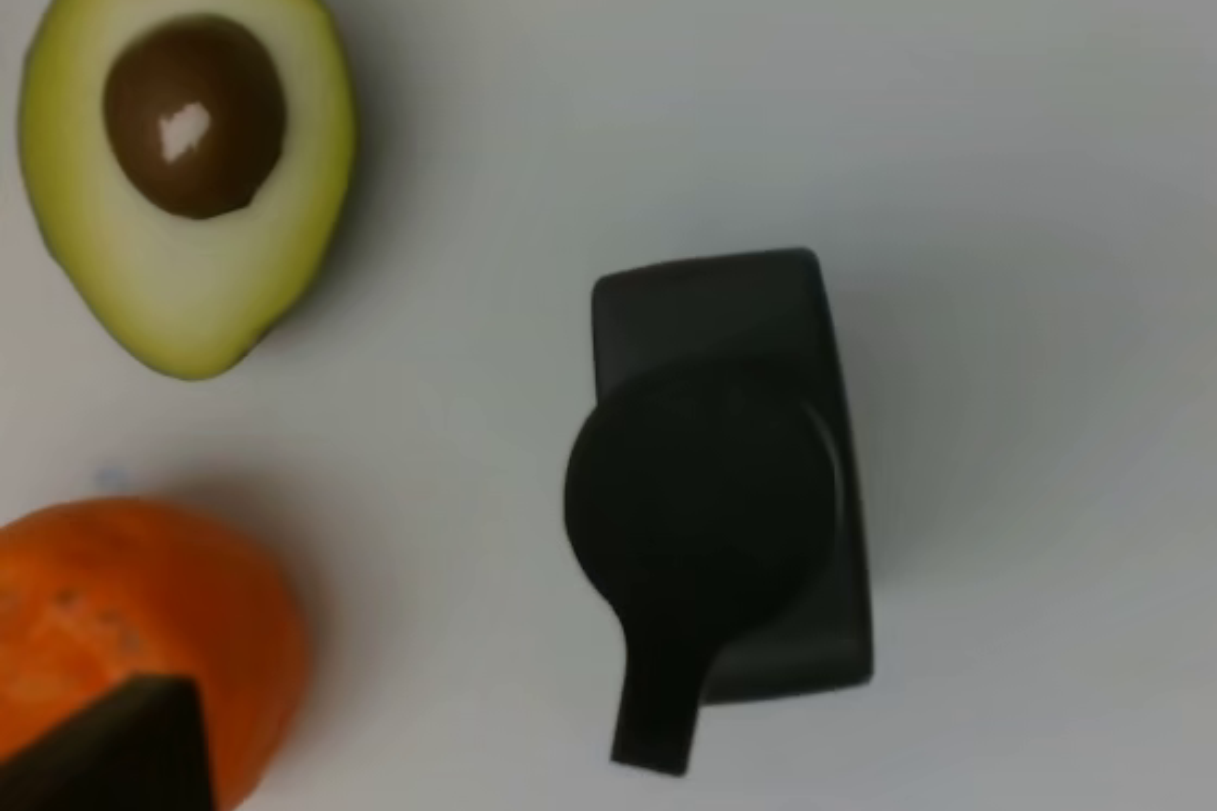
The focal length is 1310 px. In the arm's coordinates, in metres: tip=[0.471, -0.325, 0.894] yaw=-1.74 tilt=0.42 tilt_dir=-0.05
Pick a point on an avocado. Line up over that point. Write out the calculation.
Avocado: at (190, 118)
Going straight down, the gripper lands at: (752, 644)
Gap right in the image ≈ -0.106 m
Gap up in the image ≈ 0.090 m
Image right, in the arm's axes = (cos(yaw), sin(yaw)) = (cos(-1.74), sin(-1.74)) = (-0.168, -0.986)
Image up, in the arm's axes = (-sin(yaw), cos(yaw)) = (0.986, -0.168)
Move = gap right · image right + gap up · image up = -0.106 · (-0.168, -0.986) + 0.090 · (0.986, -0.168) = (0.107, 0.089) m
Target = tip + move = (0.471, -0.325) + (0.107, 0.089) = (0.578, -0.236) m
Length of the move = √(0.107² + 0.089²) = 0.139 m
Already lined up (within 0.02 m)? 0.139 ≥ 0.02, so no
